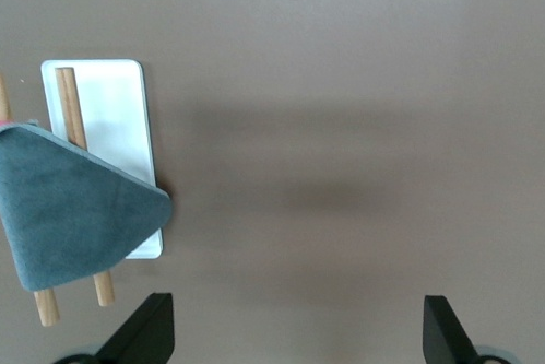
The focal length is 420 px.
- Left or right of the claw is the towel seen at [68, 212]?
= left
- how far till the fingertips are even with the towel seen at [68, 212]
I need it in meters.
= 0.213
